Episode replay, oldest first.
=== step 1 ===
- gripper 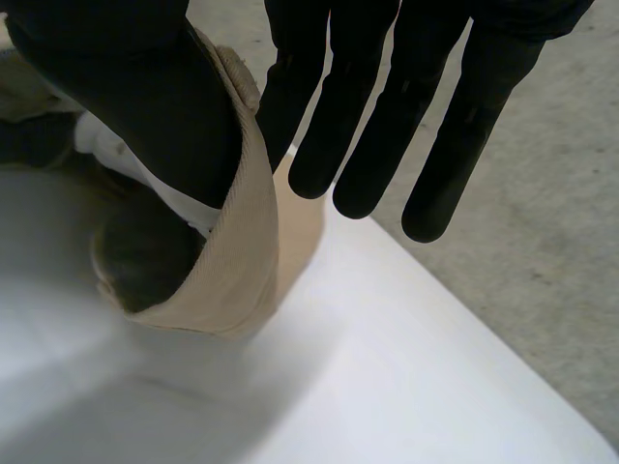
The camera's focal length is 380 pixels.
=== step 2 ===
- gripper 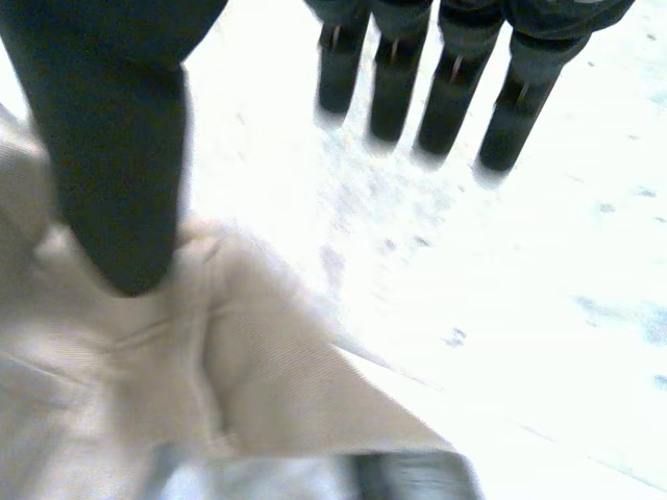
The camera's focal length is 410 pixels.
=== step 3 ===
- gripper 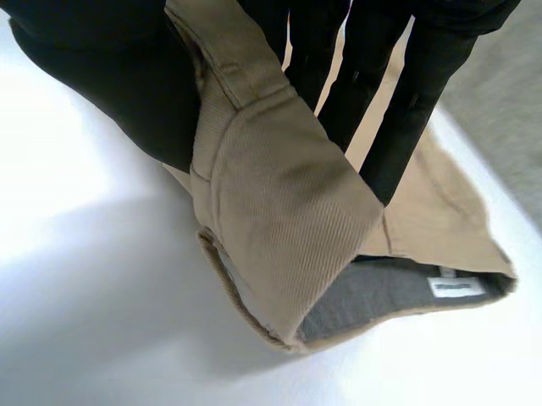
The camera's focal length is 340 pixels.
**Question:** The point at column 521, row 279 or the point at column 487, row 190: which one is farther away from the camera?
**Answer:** The point at column 487, row 190

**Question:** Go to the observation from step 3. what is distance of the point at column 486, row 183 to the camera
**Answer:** About 54.6 cm

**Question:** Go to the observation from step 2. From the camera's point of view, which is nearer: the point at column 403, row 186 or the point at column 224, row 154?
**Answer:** The point at column 403, row 186

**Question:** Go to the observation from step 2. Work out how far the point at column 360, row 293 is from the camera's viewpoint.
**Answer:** About 53.9 cm

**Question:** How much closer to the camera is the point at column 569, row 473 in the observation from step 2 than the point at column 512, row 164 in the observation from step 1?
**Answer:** 14.8 cm

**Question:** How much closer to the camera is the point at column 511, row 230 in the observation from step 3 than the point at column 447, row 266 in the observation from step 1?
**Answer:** 11.5 cm

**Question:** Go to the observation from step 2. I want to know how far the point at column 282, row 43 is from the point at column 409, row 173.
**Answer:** About 26.6 cm

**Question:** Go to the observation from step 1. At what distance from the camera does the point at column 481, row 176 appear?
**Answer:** About 57.1 cm

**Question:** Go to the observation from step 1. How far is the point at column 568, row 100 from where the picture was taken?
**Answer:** About 50.7 cm

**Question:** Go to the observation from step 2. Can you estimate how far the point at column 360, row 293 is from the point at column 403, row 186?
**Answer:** About 14.8 cm

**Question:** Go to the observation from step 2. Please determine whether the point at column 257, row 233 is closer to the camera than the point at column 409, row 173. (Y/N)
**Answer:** N

